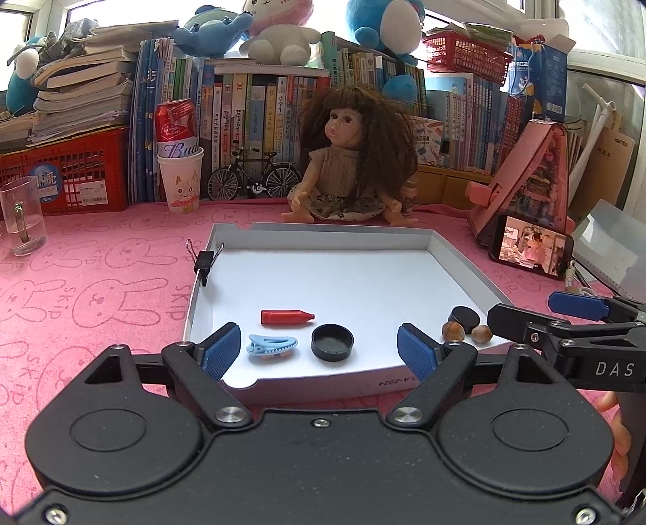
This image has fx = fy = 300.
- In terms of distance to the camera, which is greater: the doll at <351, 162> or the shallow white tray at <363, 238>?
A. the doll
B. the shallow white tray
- A.
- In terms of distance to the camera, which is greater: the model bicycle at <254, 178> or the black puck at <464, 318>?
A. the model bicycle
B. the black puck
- A.
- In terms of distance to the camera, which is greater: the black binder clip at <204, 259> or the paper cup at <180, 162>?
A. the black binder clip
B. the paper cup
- B.
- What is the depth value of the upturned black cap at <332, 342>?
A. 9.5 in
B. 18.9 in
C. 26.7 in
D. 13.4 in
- A.
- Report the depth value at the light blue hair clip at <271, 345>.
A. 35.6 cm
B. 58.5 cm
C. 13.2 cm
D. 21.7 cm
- D.
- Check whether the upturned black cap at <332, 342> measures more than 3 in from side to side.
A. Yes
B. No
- B.
